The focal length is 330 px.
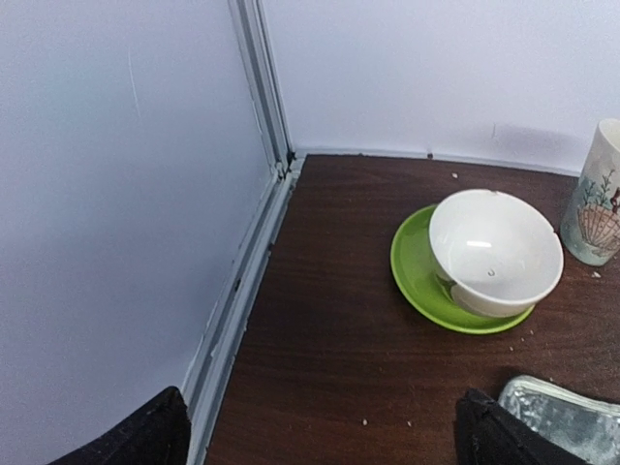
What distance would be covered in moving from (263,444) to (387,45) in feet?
1.430

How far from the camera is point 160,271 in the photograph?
256 millimetres

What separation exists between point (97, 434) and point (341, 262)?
0.267 m

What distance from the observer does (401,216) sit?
0.355 m

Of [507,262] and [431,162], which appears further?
[431,162]

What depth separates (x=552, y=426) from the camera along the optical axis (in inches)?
7.27

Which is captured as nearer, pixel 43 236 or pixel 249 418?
pixel 43 236

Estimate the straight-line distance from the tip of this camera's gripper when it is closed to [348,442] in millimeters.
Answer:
154

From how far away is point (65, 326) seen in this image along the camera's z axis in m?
0.156

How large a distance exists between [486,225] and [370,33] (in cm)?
26.3

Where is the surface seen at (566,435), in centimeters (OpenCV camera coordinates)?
(19.9, 15.4, 17.7)

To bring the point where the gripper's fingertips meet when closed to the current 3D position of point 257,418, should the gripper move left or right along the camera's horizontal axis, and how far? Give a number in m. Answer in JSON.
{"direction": "left", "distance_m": 0.049}

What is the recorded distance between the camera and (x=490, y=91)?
0.353 m

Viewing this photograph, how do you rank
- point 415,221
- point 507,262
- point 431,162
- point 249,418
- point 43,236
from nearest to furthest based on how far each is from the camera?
point 43,236 → point 249,418 → point 507,262 → point 415,221 → point 431,162

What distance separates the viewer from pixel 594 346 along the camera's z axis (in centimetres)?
21.9

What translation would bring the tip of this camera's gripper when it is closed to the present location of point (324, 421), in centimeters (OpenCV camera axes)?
(0.4, 8.4, 13.2)

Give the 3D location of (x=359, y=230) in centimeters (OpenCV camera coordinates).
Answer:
(4.5, -1.4, 35.0)

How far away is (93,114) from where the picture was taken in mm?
168

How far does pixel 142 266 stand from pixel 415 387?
236 mm

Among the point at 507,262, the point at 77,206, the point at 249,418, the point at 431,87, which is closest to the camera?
the point at 77,206

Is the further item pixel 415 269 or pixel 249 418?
pixel 415 269

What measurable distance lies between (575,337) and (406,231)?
0.202 metres

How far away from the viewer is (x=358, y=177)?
1.337ft

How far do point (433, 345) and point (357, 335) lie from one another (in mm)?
66

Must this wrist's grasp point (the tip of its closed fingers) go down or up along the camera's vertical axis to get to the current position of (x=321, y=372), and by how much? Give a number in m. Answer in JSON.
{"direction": "down", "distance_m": 0.053}

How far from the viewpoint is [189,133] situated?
28.2cm

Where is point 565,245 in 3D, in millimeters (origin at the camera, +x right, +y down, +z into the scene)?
(280, 3, 297)
